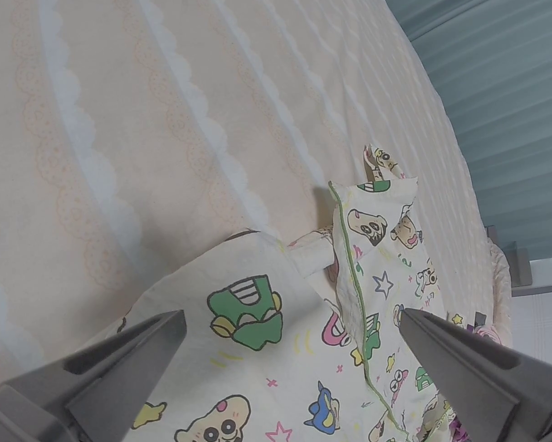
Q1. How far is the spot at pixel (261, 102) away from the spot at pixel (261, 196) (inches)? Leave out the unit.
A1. 3.3

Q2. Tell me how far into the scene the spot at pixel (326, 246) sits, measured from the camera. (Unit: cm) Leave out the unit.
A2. 18.3

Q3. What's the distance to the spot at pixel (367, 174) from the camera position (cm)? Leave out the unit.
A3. 25.9

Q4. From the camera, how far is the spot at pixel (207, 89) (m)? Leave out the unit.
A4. 0.152

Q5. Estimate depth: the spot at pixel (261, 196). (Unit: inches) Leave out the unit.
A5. 6.6

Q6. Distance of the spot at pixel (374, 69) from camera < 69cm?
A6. Yes.

